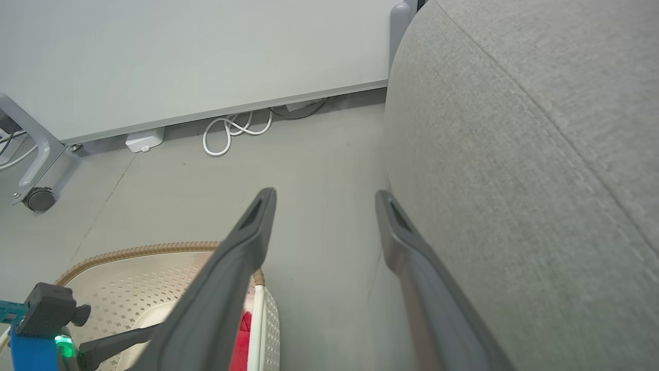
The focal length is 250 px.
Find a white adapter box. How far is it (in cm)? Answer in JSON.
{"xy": [143, 140], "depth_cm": 69.2}
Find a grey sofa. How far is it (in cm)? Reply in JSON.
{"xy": [540, 155], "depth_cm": 11.1}
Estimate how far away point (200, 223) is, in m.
0.52
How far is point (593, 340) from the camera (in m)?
0.08
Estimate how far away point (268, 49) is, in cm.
53.5
